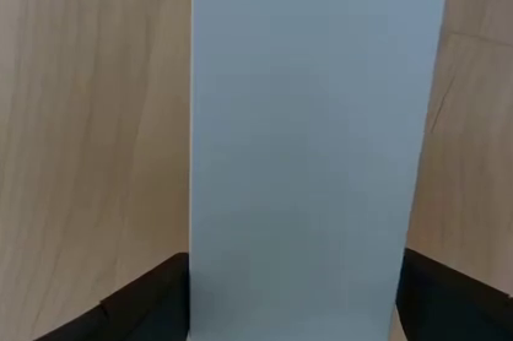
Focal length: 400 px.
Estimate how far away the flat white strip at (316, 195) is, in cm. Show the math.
True size: about 4.9 cm
Opposite edges: (190, 194), (412, 197)
Size in the image = sqrt((412 - 190)^2 + (197 - 194)^2) = 222 px
Distance from the camera = focal length * true size / size in the image = 400 * 4.9 / 222 = 8.8 cm
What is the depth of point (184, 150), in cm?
13.1
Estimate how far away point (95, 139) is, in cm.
13.1
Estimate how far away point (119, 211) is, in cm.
13.5
